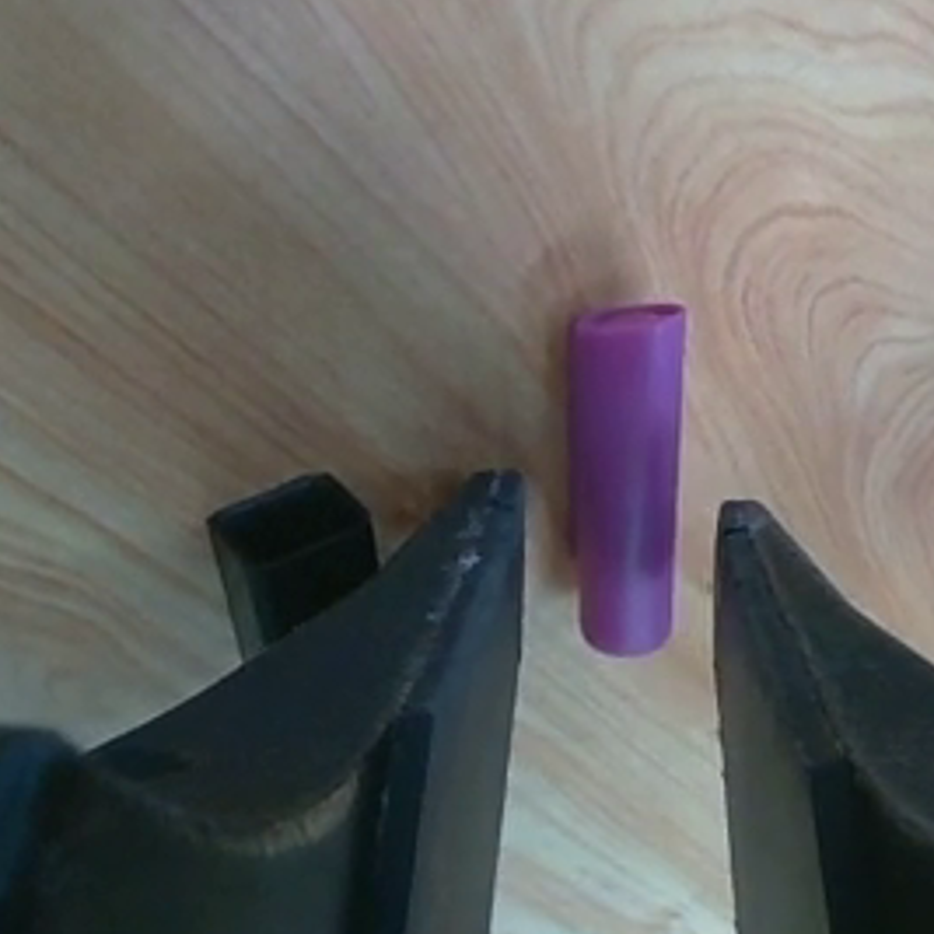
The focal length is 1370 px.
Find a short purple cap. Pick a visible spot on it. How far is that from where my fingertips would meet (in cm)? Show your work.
Where the fingertips would meet: at (612, 525), depth ≈ 14.9 cm
Short purple cap: at (624, 351), depth ≈ 14.4 cm
Ahead = object depth - fingertip depth = 14.4 - 14.9 = -0.5 cm
Right of the fingertips ≈ 0.1 cm
Down from the fingertips ≈ -1.9 cm
Straight-line distance = sqrt(ahead^2 + right^2 + down^2) = sqrt((-0.5)^2 + 0.1^2 + (-1.9)^2) = 2.0 cm
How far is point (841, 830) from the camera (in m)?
0.066
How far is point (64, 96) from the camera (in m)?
0.112
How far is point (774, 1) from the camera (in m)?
0.152
